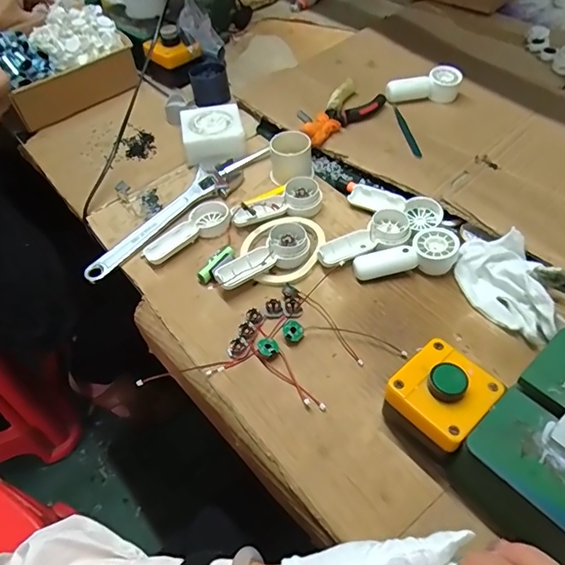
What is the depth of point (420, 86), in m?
0.706
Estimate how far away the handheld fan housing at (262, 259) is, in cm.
52.7
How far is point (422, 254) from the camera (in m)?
0.503
